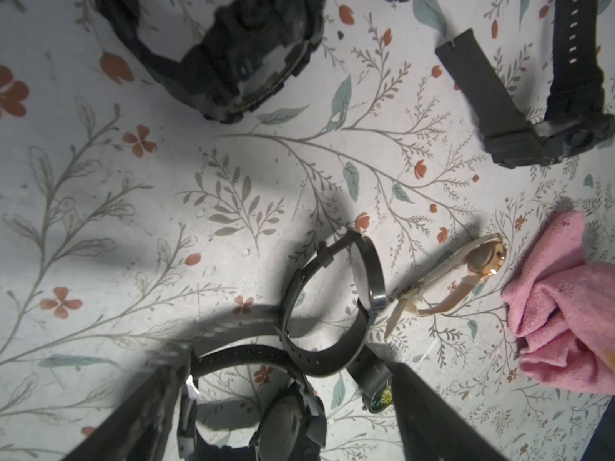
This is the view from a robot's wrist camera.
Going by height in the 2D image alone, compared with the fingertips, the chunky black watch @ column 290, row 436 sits lower.
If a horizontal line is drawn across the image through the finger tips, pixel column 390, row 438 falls below it.
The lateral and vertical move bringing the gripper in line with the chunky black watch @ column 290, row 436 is 0.5 centimetres to the right and 6.8 centimetres down.
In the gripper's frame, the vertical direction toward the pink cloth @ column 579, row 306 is down.
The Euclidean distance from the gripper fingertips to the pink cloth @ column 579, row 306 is 31.2 centimetres.
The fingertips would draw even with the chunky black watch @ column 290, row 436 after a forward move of 1.5 centimetres.
